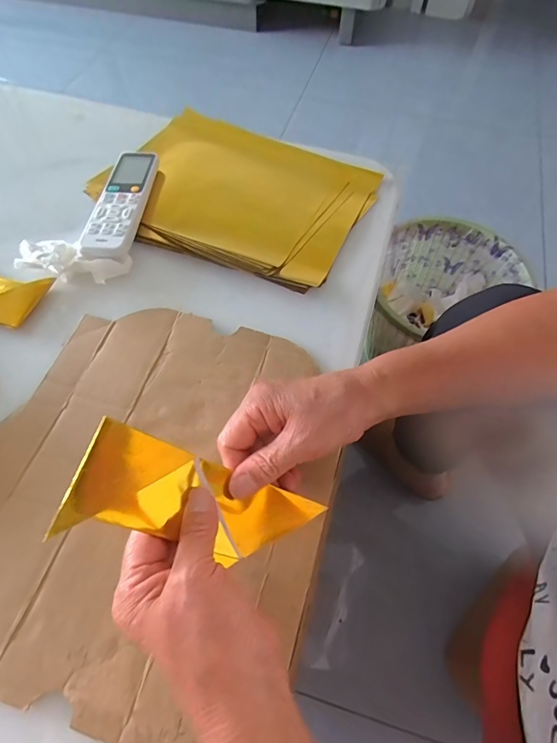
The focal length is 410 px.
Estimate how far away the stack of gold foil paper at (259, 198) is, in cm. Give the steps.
Endpoints: (139, 149), (357, 223)
Real size ≈ 27.3 cm
Apparent size = √((357 - 139)² + (223 - 149)²) = 230 px
Distance from the camera = focal length · real size / apparent size = 410 · 27.3 / 230 = 48.7 cm
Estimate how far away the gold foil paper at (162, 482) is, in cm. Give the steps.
Endpoints: (101, 419), (326, 510)
Real size ≈ 15.2 cm
Apparent size = √((326 - 101)² + (510 - 419)²) = 243 px
Distance from the camera = focal length · real size / apparent size = 410 · 15.2 / 243 = 25.6 cm
